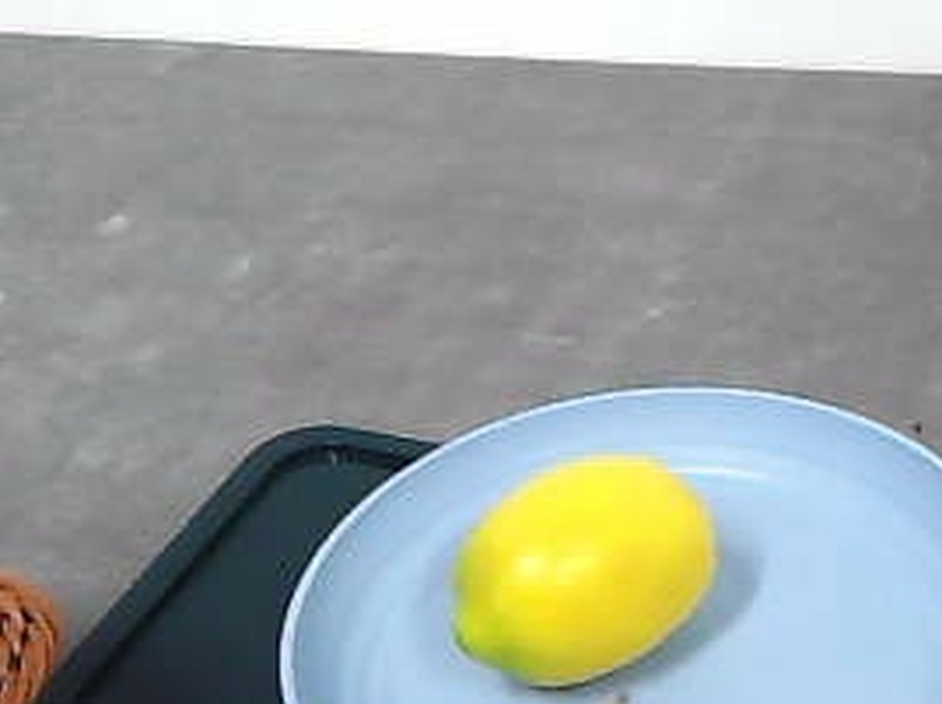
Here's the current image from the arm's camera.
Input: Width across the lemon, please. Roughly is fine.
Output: In reality, the lemon is 7 centimeters wide.
